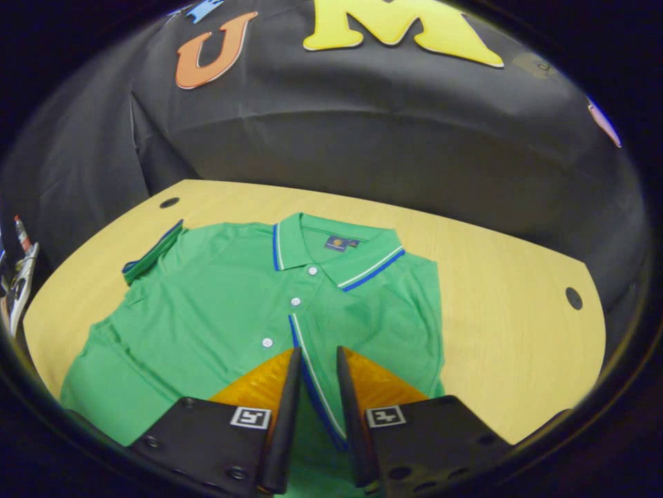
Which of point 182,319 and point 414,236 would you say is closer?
point 182,319

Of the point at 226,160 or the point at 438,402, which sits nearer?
the point at 438,402

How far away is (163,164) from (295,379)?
78.0 centimetres

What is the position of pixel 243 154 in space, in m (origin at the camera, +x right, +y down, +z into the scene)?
(-0.195, -0.245, 0.433)

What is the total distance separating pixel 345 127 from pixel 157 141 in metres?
0.607

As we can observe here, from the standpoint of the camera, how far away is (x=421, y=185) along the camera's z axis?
14.01 inches

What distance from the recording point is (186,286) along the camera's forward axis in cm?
21.1

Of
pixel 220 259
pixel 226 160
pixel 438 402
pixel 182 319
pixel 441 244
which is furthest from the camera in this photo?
pixel 226 160

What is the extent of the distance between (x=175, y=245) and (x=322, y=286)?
23.7 cm

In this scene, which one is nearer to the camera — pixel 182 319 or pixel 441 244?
pixel 182 319

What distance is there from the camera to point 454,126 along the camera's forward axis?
25.9 centimetres

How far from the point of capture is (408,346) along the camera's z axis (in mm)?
165

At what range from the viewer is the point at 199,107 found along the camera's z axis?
1.195 feet

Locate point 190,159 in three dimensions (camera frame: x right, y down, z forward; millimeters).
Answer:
(-387, -291, 483)

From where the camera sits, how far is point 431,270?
0.821 ft

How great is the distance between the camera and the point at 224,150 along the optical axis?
1.433 feet

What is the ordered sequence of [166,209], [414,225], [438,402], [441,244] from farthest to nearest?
[166,209], [414,225], [441,244], [438,402]

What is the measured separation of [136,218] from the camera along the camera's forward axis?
1.168 feet

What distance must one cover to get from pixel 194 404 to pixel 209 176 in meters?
0.609

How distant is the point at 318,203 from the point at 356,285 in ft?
0.709

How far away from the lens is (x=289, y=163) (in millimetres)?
419

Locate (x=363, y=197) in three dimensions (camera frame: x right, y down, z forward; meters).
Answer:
(0.063, -0.113, 0.419)

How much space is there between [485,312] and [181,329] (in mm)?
316
